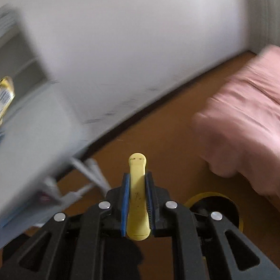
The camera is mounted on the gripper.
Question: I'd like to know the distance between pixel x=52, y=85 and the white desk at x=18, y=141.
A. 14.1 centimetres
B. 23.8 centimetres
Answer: B

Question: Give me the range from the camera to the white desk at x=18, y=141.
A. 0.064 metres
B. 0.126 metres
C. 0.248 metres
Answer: C

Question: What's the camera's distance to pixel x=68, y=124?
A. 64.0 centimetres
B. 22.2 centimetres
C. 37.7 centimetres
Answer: B

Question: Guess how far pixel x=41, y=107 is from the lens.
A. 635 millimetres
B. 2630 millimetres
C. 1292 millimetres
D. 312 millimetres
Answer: D

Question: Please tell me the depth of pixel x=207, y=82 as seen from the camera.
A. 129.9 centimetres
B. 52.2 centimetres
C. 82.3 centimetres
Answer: A

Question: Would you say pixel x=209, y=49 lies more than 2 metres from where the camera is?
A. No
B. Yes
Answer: A

